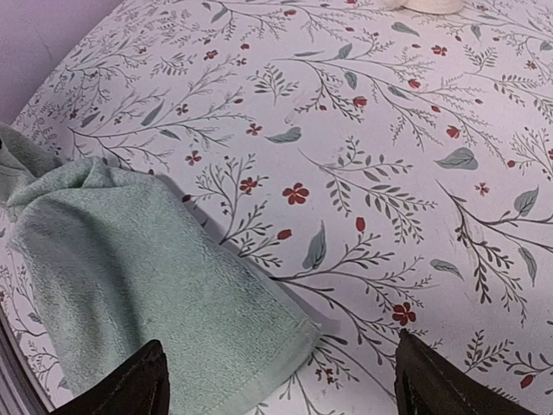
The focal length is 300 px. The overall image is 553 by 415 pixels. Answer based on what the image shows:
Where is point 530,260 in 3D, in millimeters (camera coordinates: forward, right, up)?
(143, 167, -37)

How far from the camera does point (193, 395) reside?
6.27 inches

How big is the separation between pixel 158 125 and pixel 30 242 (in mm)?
158

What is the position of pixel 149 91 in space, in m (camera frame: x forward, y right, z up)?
(0.286, -0.140, 0.125)

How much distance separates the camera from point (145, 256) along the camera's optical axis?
20.6cm

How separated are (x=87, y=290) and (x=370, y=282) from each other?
0.182 m

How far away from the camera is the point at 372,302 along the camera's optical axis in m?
0.161

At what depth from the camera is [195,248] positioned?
0.196 metres

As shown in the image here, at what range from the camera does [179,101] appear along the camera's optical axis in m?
0.265

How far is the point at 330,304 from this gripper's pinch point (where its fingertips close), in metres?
0.079

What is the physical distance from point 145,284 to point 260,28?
0.925ft

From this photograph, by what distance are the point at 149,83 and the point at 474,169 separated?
32.9 cm

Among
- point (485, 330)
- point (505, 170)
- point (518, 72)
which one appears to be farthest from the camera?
point (518, 72)

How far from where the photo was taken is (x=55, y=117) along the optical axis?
13.06 inches

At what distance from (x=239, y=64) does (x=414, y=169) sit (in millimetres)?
192

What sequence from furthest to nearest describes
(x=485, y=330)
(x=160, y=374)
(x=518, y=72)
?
(x=518, y=72) → (x=485, y=330) → (x=160, y=374)

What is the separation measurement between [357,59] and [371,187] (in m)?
0.130

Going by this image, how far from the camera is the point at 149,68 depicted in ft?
1.007

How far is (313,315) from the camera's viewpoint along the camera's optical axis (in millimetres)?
166

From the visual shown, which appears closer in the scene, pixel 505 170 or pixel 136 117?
pixel 505 170

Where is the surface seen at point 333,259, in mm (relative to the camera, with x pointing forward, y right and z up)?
(176, 34, -33)

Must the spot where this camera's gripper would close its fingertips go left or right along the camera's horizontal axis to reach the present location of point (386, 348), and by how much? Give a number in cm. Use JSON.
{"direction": "right", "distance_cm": 6.1}

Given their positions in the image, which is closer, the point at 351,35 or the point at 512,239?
the point at 512,239

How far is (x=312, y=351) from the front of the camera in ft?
0.518

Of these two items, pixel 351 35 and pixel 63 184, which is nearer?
pixel 63 184

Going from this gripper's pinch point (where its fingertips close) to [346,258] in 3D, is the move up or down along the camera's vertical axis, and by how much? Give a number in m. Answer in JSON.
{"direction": "up", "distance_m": 0.020}

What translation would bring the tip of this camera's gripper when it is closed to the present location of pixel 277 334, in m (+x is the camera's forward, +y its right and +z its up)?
(0.073, -0.002, -0.025)
